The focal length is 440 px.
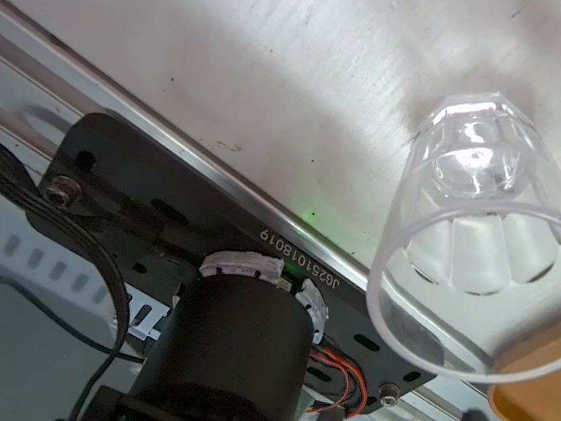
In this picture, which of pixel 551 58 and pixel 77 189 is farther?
pixel 77 189

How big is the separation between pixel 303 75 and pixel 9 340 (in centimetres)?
24.4

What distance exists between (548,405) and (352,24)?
0.23 m

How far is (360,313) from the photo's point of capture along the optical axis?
0.22 m

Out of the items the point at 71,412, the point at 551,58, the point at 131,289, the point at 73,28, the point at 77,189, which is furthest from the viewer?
the point at 131,289

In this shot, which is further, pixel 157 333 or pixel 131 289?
pixel 131 289

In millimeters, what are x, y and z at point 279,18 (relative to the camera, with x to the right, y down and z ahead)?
(1, -60, 150)

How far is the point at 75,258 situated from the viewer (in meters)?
0.25

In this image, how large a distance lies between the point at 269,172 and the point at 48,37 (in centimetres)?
8.7

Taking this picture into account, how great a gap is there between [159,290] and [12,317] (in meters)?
0.14

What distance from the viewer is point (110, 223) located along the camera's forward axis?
0.21 metres

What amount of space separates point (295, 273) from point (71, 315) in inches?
5.38

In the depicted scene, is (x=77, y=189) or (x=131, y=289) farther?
(x=131, y=289)

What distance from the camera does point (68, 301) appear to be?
0.27 metres

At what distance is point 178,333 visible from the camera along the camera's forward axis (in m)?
0.18

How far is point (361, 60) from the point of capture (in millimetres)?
150

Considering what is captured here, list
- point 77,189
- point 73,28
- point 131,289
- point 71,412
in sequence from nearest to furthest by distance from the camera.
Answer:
1. point 71,412
2. point 73,28
3. point 77,189
4. point 131,289

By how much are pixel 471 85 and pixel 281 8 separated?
0.07 metres

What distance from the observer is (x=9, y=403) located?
14.13 inches

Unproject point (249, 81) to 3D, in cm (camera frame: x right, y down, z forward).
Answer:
(-0.9, -4.4, 16.8)

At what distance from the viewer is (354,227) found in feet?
0.64

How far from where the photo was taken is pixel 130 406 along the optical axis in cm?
16.2

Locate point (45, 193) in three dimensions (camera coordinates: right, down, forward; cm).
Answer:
(-8.8, -0.7, 20.7)
